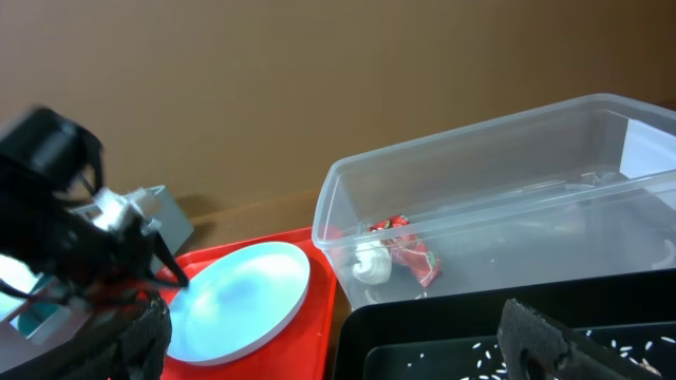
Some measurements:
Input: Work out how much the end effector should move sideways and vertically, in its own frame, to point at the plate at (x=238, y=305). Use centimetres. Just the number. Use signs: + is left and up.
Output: (11.7, -22.4)
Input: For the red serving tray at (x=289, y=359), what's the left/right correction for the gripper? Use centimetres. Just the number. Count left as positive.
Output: 4.2
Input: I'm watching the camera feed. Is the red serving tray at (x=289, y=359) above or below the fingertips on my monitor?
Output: below
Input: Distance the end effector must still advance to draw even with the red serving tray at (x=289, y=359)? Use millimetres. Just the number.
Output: 150
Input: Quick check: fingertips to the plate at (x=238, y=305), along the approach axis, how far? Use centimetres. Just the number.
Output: 24.0
